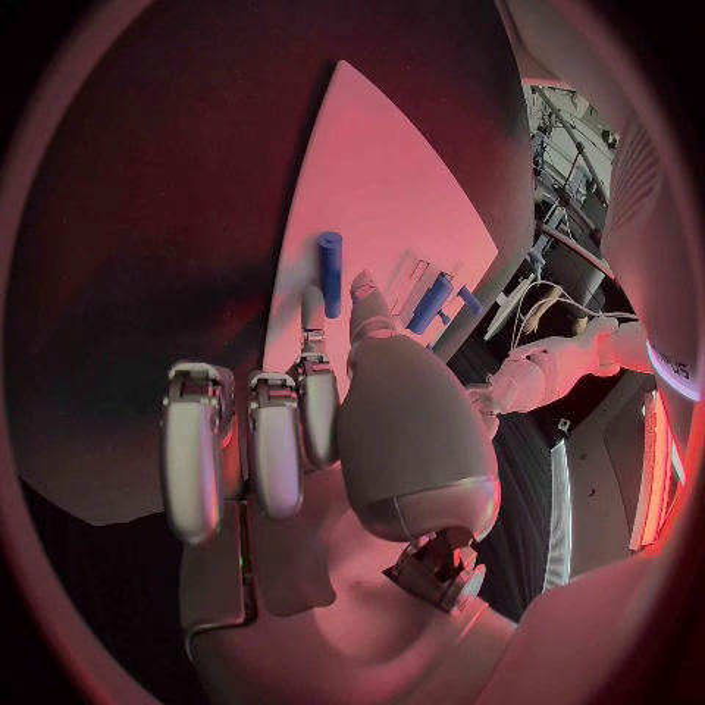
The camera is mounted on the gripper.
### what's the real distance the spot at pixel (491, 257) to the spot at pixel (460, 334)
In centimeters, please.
Roughly 30.9 centimeters.

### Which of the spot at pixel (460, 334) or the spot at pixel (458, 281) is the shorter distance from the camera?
The spot at pixel (458, 281).

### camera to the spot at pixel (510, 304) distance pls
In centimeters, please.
Roughly 121.3 centimeters.

